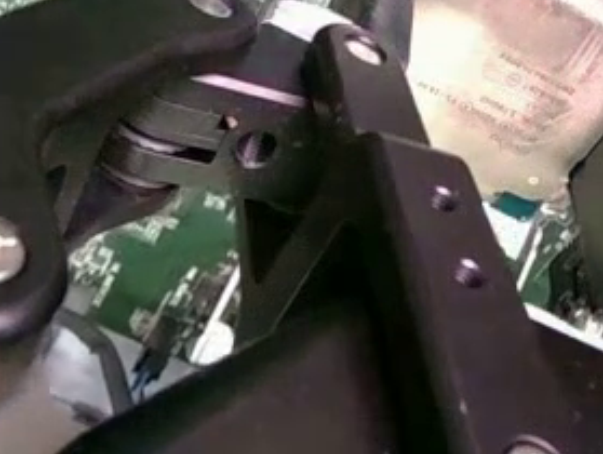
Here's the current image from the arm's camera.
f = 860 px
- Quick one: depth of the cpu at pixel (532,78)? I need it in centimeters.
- Approx. 14.0cm.
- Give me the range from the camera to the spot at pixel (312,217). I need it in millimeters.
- Approx. 99mm.
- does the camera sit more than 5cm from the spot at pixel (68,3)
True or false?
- True.
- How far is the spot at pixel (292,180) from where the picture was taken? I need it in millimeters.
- Approx. 111mm.
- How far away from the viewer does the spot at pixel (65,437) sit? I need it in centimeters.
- Approx. 6.8cm.
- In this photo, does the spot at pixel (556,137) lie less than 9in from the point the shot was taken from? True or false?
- True.
